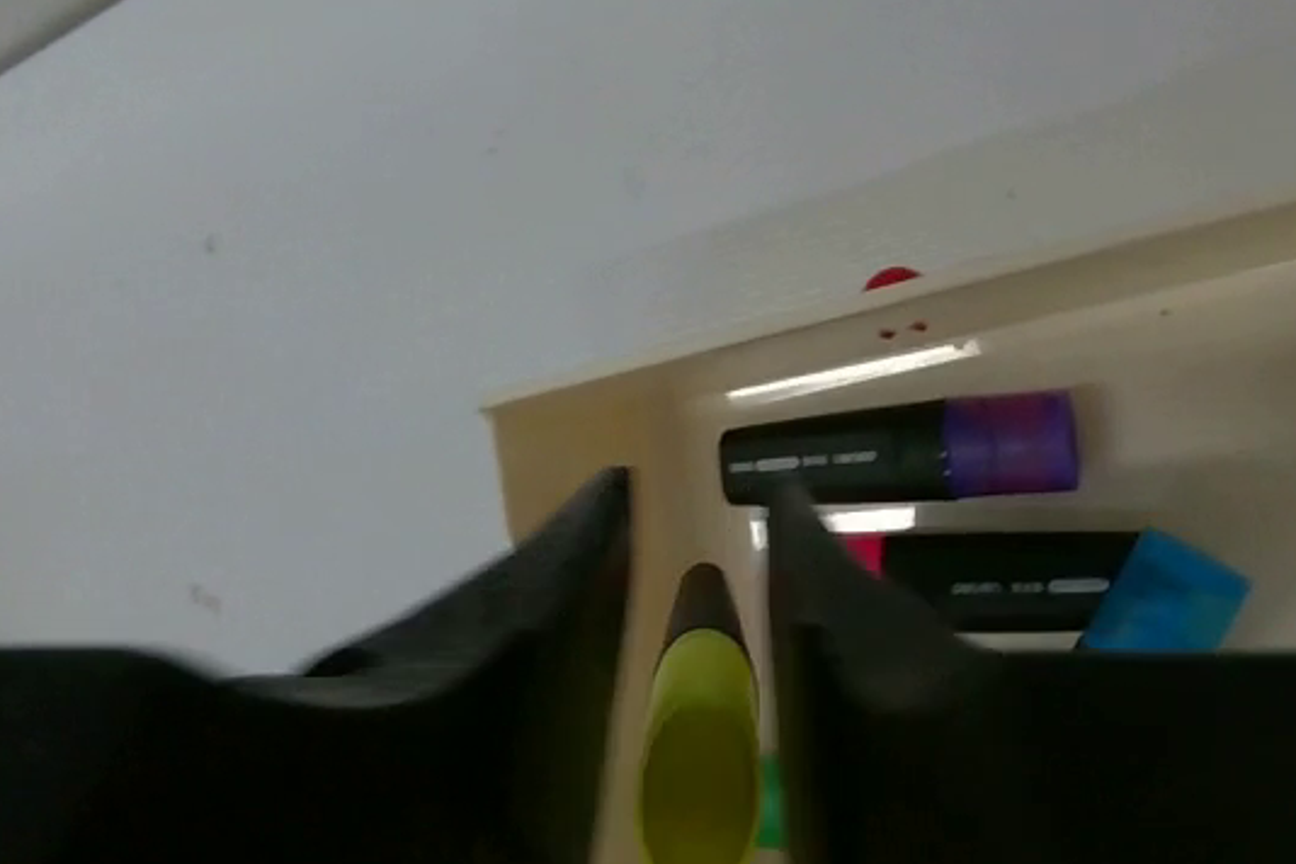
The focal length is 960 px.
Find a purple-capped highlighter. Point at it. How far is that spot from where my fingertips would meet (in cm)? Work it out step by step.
Where the fingertips would meet: at (694, 491), depth: about 14.9 cm
Purple-capped highlighter: at (906, 450), depth: about 26.1 cm
Forward = object depth - fingertip depth = 26.1 - 14.9 = 11.2 cm
Right of the fingertips: about 5.3 cm
Down from the fingertips: about 0.3 cm
Straight-line distance = sqrt(forward^2 + right^2 + down^2) = sqrt(11.2^2 + 5.3^2 + 0.3^2) = 12.4 cm
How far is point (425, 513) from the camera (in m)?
0.377
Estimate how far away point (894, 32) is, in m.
0.283
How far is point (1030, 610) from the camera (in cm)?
24.6
